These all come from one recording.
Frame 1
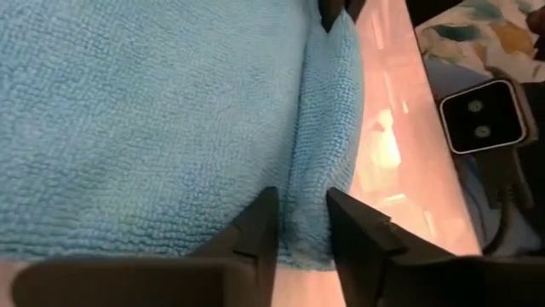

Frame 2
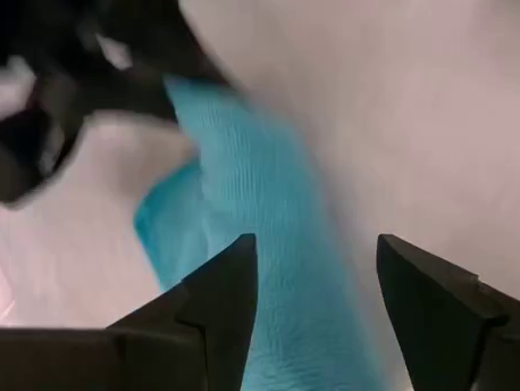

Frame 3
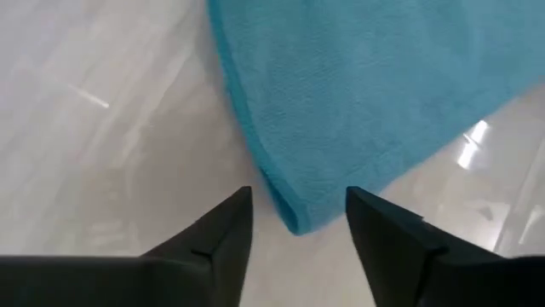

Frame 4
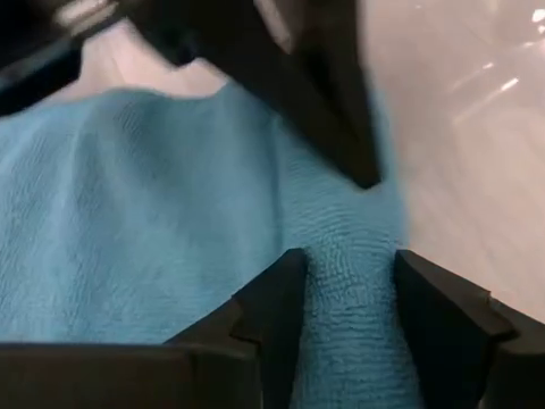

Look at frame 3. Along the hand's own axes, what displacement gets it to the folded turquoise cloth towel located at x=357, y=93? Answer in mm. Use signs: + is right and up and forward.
[37, 35, 63]
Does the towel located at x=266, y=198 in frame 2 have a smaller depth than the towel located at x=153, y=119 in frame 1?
no
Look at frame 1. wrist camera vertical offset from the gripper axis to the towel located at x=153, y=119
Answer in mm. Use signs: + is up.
35
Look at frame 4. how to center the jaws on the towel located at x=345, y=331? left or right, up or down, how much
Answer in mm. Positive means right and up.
[-3, -9]
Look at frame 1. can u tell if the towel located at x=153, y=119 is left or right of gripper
left
